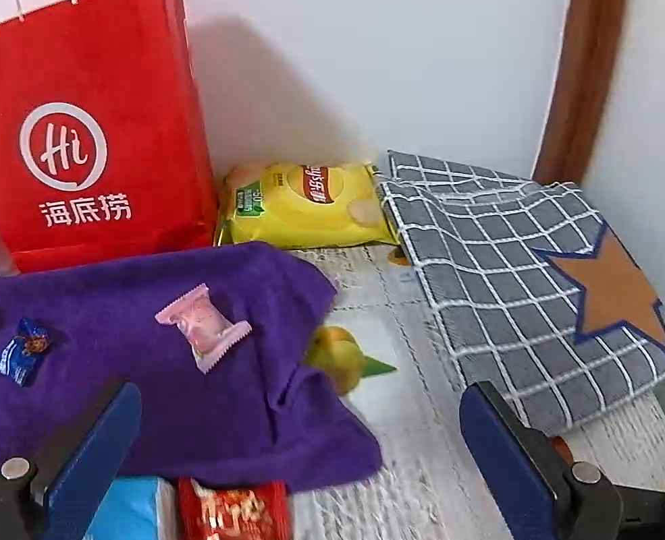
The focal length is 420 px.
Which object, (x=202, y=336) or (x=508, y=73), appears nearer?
(x=202, y=336)

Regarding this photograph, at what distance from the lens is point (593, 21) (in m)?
0.373

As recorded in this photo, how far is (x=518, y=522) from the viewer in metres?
0.071

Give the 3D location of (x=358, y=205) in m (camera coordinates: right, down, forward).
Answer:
(0.027, -0.066, 0.428)

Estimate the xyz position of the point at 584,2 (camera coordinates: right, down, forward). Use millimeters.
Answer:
(321, -328, 364)

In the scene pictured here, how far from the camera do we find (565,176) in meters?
0.523

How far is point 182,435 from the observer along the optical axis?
0.893 ft

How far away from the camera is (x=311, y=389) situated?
27.6 cm

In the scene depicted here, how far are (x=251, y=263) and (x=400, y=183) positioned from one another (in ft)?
0.579

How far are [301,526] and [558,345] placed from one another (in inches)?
9.90

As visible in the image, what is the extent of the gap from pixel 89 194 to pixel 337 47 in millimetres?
293

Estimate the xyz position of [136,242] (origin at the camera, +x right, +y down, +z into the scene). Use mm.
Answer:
(-182, -26, 356)

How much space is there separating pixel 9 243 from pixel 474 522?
0.484 meters

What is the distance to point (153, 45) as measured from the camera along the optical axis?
23.9 centimetres

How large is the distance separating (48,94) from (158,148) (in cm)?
10.5

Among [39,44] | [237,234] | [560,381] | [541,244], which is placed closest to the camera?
[39,44]

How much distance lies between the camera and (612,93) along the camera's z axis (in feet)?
1.357

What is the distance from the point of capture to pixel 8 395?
27.2cm

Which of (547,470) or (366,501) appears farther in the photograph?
(366,501)

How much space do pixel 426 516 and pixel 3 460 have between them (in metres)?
0.322

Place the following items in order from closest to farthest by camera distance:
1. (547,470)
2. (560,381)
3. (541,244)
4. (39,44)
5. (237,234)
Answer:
(547,470)
(39,44)
(560,381)
(237,234)
(541,244)

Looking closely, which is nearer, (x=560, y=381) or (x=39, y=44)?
(x=39, y=44)

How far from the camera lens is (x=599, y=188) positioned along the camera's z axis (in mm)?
478
